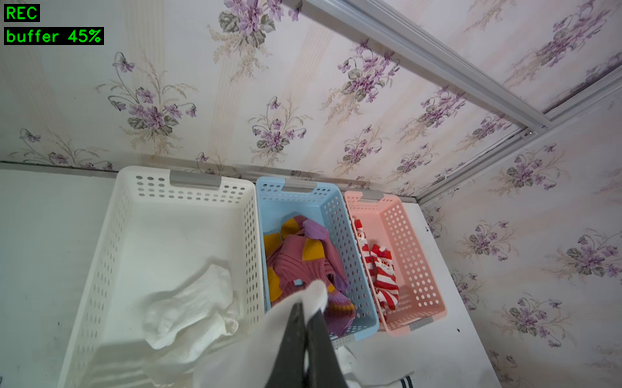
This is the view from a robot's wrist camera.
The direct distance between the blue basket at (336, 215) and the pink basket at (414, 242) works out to 237 mm.
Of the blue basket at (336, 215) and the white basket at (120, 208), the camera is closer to the white basket.
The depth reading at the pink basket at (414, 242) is 587 mm.
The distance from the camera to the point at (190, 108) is 359 mm.
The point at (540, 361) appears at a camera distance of 583 mm.
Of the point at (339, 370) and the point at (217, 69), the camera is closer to the point at (339, 370).
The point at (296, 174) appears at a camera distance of 579 mm.
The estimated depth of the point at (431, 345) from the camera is 539 mm.
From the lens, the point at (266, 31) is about 297 mm away.
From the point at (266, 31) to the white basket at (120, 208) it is 321 mm.
